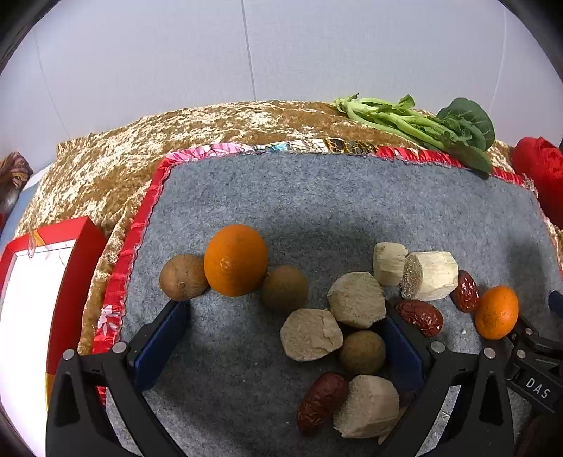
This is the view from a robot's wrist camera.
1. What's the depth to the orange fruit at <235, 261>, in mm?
Its depth is about 84 mm.
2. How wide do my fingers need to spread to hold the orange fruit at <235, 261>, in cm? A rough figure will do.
About 3 cm, judging by the image.
